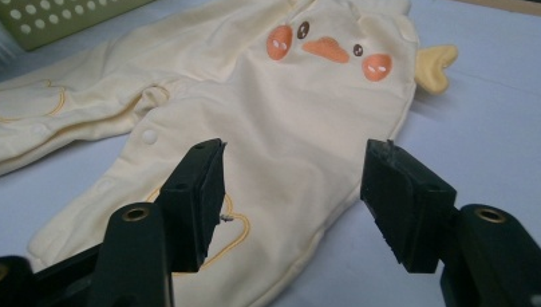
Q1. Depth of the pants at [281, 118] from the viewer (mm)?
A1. Its depth is about 224 millimetres.

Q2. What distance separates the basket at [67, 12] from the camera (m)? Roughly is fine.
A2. Depth: 0.32 metres.

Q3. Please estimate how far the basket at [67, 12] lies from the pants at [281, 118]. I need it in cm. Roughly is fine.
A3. About 29 centimetres.

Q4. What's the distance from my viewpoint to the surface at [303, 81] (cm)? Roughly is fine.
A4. Depth: 25 centimetres.

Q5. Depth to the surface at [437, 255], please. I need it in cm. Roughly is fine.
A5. Roughly 8 centimetres from the viewpoint.

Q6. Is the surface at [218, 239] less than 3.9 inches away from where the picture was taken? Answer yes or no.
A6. no

